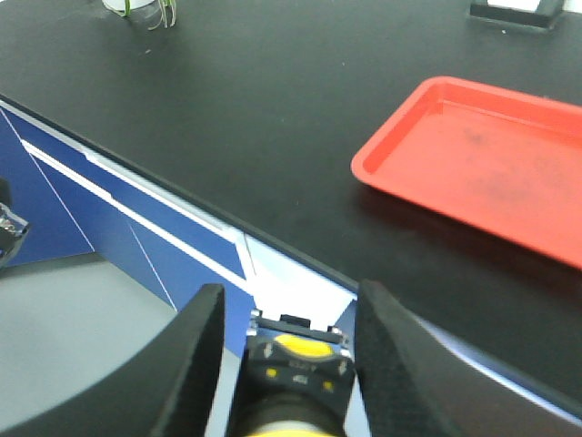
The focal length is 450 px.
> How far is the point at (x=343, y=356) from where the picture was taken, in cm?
Seen from the camera, the point at (x=343, y=356) lies at a depth of 11.7cm.
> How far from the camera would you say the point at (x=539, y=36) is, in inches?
From the lens, the point at (x=539, y=36) is about 32.1in away.
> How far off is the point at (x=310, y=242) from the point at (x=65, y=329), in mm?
The 3D distance between the point at (x=65, y=329) and the point at (x=310, y=242) comes to 1159mm.
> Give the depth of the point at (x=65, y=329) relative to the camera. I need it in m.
The point at (x=65, y=329) lies at roughly 1.388m from the camera.
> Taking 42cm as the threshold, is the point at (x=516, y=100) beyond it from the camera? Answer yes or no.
Yes
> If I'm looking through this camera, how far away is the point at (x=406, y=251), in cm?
The point at (x=406, y=251) appears at a camera distance of 50.0cm.
